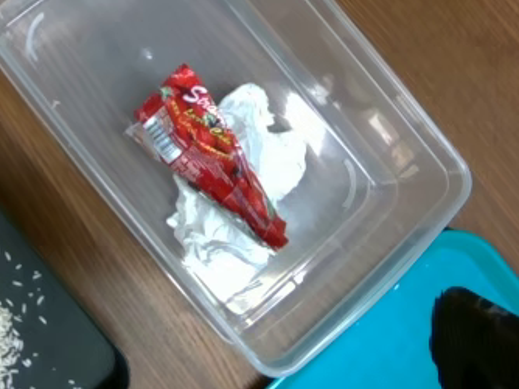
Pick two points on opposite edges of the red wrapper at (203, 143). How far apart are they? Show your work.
True size ≈ 12.5 cm
Edges: (153, 93), (285, 225)
Size in the image = √((285 − 153)² + (225 − 93)²) = 187 px
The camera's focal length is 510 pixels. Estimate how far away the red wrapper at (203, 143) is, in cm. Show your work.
Depth = focal length × true size / size in the image = 510 × 12.5 / 187 = 34.1 cm
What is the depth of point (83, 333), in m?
0.369
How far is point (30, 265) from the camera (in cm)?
36.9
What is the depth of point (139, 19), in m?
0.412
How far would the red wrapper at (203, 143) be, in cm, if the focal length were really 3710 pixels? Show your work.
Depth = focal length × true size / size in the image = 3710 × 12.5 / 187 = 248.0 cm
